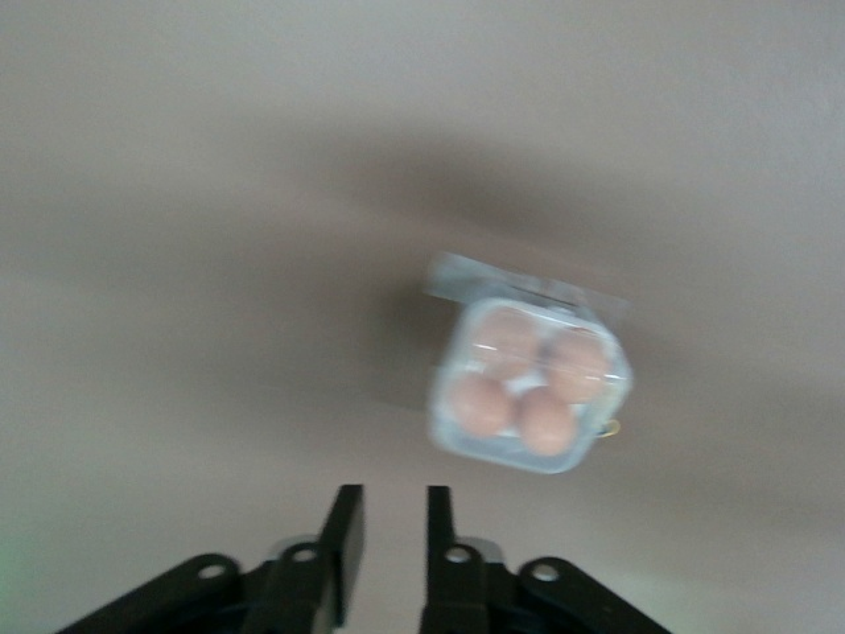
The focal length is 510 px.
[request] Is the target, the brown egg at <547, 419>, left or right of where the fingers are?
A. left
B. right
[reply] B
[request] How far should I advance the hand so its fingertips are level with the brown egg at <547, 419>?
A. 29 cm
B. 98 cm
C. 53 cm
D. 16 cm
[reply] D
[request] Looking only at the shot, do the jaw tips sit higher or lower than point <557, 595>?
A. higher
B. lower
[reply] A
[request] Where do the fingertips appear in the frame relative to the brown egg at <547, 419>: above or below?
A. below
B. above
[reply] A
